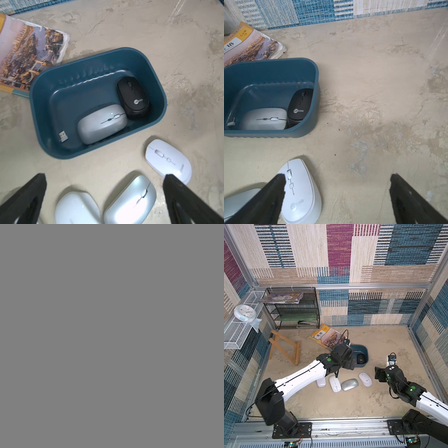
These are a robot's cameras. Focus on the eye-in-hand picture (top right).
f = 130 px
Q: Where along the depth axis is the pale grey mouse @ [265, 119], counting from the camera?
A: 266 mm
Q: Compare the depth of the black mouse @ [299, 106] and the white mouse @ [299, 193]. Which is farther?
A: the black mouse
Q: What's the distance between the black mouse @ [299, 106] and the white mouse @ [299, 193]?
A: 147 mm
